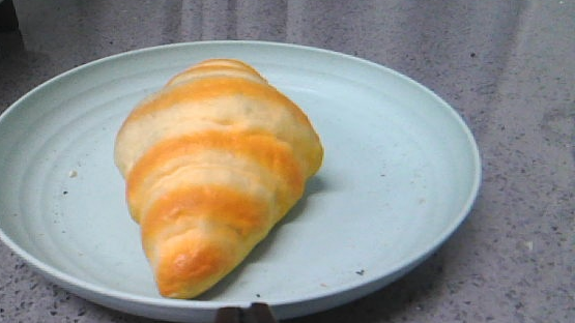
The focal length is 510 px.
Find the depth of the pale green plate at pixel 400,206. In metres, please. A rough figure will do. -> About 0.22 m
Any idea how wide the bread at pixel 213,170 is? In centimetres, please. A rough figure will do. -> About 8 cm
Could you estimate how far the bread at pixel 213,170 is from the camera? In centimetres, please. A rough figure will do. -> About 18 cm
